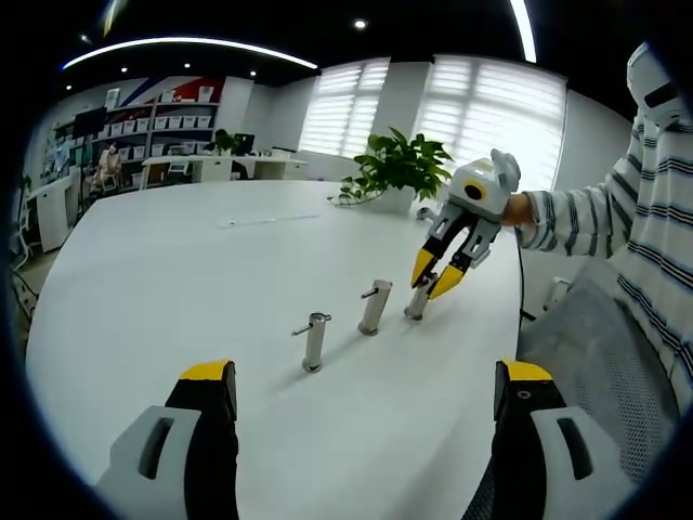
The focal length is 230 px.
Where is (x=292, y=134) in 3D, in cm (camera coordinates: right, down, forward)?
(-135.0, -255.7, 387.1)

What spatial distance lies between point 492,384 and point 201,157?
314.8 centimetres

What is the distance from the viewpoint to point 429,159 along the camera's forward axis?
82.9 cm

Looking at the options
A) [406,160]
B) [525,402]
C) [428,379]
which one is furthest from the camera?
[406,160]

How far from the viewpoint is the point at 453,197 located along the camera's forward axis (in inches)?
10.87

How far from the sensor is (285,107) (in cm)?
391.1

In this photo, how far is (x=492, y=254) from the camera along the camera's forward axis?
774mm

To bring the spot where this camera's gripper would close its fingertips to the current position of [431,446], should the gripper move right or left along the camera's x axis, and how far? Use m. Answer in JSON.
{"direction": "right", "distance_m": 0.055}

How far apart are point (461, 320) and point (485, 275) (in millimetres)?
274

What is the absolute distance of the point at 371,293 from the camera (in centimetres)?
22.8

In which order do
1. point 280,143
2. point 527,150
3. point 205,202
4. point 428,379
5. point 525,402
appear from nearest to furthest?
point 525,402 < point 428,379 < point 205,202 < point 527,150 < point 280,143

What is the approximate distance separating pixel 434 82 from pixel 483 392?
3.116 m

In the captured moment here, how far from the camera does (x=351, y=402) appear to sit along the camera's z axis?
17.3 cm

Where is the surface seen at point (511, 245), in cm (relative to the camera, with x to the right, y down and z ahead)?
(85.4, -10.9, 110.1)

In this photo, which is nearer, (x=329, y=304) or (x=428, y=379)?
(x=428, y=379)

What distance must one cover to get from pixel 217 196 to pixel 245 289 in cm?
55.6

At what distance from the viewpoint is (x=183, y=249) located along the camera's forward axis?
31.2 centimetres

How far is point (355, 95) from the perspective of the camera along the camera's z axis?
287.1 centimetres

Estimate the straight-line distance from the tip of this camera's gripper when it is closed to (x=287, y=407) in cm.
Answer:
9.4

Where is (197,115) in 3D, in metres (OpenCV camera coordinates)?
(-3.377, -3.075, 3.055)

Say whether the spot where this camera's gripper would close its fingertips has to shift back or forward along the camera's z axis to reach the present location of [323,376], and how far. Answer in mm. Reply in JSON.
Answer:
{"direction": "forward", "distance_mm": 77}

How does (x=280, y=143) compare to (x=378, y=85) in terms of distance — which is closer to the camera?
(x=378, y=85)

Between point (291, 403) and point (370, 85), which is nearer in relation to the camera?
point (291, 403)

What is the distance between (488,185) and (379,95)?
3.280 m

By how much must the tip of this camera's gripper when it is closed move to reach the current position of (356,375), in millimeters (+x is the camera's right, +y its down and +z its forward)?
(-8, 48, 87)

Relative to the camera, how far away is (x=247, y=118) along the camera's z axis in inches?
155.43

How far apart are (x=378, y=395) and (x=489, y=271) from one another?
1.766ft
